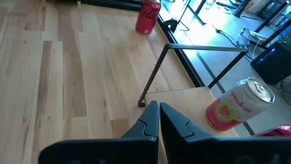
**Can you estimate how wide the pink-and-white can at (236, 105) actually is?
A) 6.2 centimeters
B) 9.3 centimeters
C) 4.1 centimeters**
A

**Checking: how far is the pink-and-white can at (236, 105) from my camera right now?
A) 85.2 centimeters
B) 39.6 centimeters
C) 27.0 centimeters
D) 58.1 centimeters**
C

